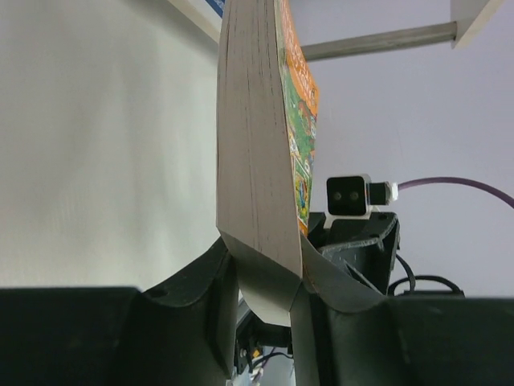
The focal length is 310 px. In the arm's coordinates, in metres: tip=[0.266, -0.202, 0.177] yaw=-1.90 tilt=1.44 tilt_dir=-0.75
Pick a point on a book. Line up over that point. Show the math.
Book: at (268, 96)
Where the gripper would land: (22, 243)
Offset right in the picture ≈ -0.061 m, after correcting for the viewing angle (in raw pixels, the point is right of the landing spot)
Offset up in the picture ≈ 0.033 m
Picture right, in the arm's axes = (cos(yaw), sin(yaw)) = (cos(-1.90), sin(-1.90)) = (-0.323, -0.946)
Picture up, in the arm's axes = (-sin(yaw), cos(yaw)) = (0.946, -0.323)
Move = offset right × picture right + offset up × picture up = -0.061 × (-0.323, -0.946) + 0.033 × (0.946, -0.323) = (0.051, 0.047) m
Target = tip + move = (0.266, -0.202) + (0.051, 0.047) = (0.317, -0.155) m
Distance to move = √(0.051² + 0.047²) = 0.069 m
Lined up already (within 0.02 m)? 0.069 ≥ 0.02, so no
